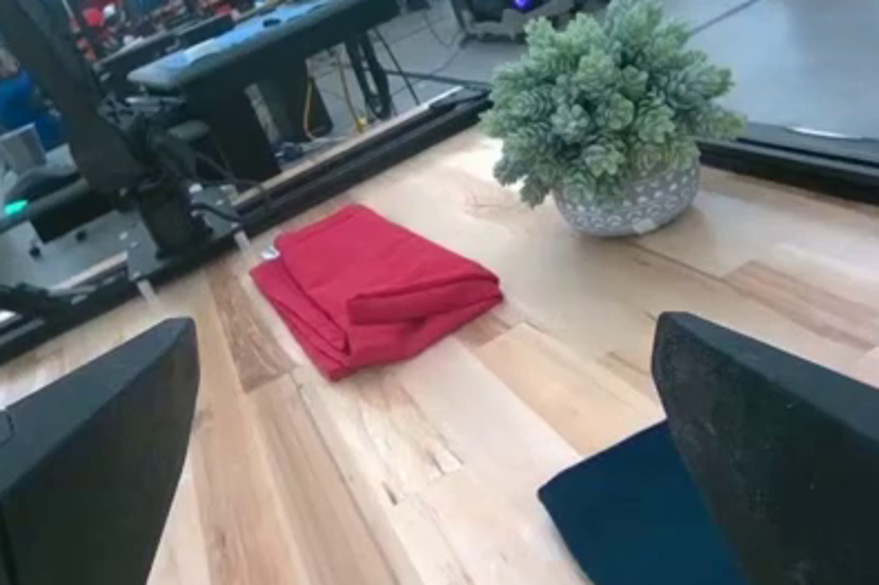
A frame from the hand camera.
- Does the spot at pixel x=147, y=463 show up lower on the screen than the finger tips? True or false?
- true
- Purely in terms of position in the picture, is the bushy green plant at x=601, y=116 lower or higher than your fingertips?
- higher
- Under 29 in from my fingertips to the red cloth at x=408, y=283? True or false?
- true
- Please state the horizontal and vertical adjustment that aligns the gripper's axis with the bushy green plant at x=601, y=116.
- 4.9 in to the right; 1.3 in down
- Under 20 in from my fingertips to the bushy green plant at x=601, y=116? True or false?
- true
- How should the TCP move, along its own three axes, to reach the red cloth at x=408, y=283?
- 0.9 in to the right; 6.5 in down; 14.2 in forward
